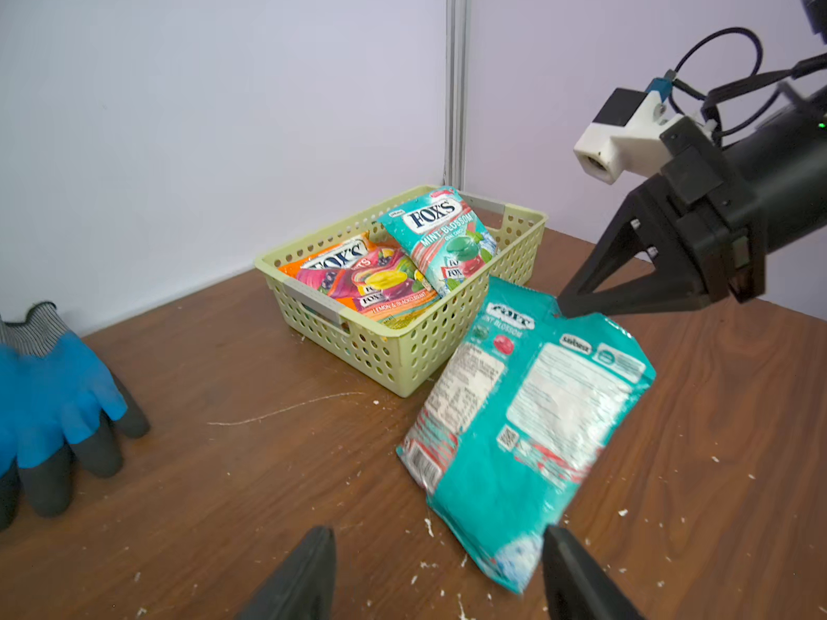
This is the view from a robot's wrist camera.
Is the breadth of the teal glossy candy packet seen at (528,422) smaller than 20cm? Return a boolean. true
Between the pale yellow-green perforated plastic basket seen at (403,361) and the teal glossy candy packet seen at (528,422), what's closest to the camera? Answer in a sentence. Looking at the pale yellow-green perforated plastic basket seen at (403,361) and the teal glossy candy packet seen at (528,422), the camera sits closer to the teal glossy candy packet.
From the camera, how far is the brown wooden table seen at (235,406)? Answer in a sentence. From where the picture was taken, the brown wooden table seen at (235,406) is about 334mm away.
